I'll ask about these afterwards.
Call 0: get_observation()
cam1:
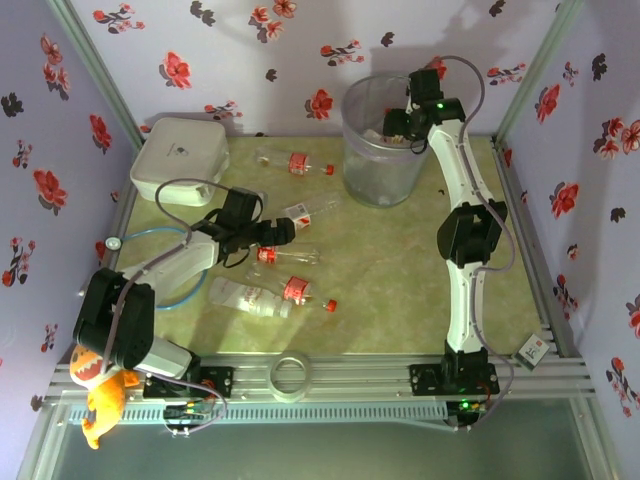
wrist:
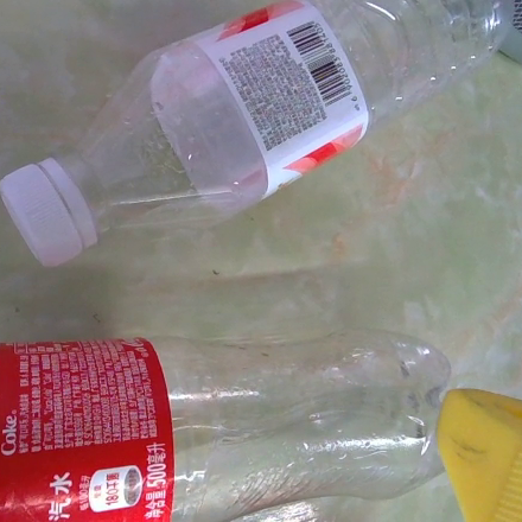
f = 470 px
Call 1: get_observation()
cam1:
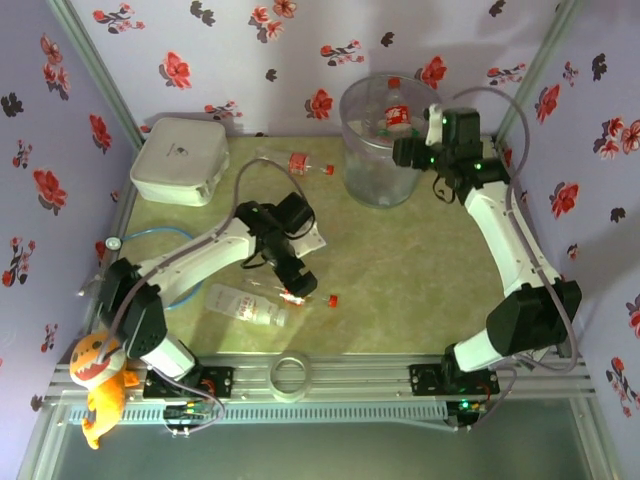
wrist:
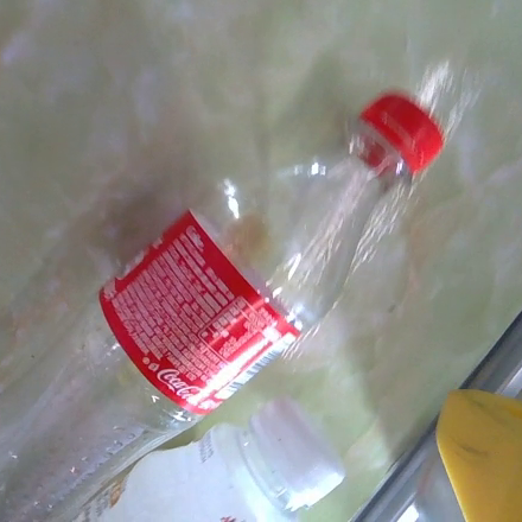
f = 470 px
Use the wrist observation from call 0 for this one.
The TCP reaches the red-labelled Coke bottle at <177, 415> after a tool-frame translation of 0.8 cm to the left, 3.2 cm down and 1.8 cm forward.
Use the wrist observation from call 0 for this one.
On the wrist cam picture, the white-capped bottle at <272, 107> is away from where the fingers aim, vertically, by 3.6 cm up.
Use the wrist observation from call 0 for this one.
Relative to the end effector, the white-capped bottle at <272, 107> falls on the right.
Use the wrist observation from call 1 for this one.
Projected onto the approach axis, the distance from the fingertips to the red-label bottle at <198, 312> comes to 4.8 cm.
